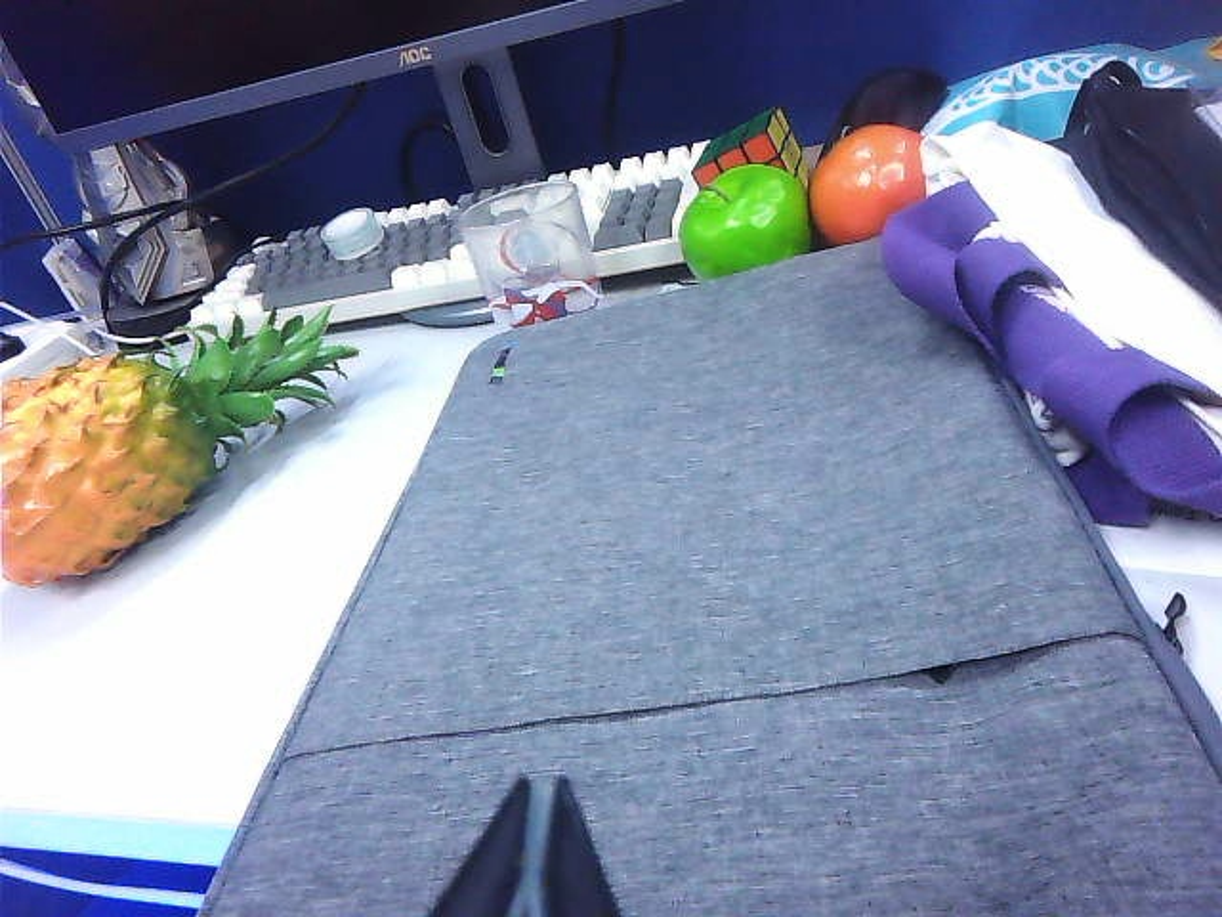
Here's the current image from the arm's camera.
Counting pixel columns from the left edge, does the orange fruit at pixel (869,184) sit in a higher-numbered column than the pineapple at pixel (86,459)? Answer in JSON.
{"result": "yes"}
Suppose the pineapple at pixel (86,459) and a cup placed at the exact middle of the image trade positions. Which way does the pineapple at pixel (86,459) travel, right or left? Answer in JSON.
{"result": "right"}
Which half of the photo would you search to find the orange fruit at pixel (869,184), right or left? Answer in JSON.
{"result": "right"}
